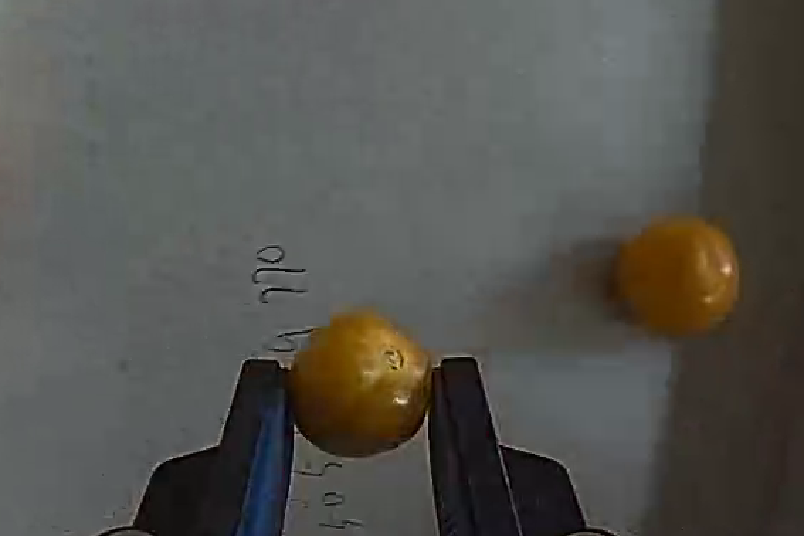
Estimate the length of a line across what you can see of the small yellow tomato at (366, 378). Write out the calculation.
Physical size ≈ 2.0 cm
Edge pixels: (319, 449), (399, 329)
Apparent size = √((399 − 319)² + (449 − 329)²) = 144 px
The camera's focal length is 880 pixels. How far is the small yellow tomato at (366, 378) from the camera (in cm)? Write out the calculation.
Depth = focal length × physical size / apparent size = 880 × 2.0 / 144 = 12.2 cm
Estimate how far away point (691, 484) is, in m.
0.170
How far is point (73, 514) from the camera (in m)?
0.163
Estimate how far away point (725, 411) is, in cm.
17.4
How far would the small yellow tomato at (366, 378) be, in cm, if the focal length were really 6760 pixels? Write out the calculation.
Depth = focal length × physical size / apparent size = 6760 × 2.0 / 144 = 93.9 cm
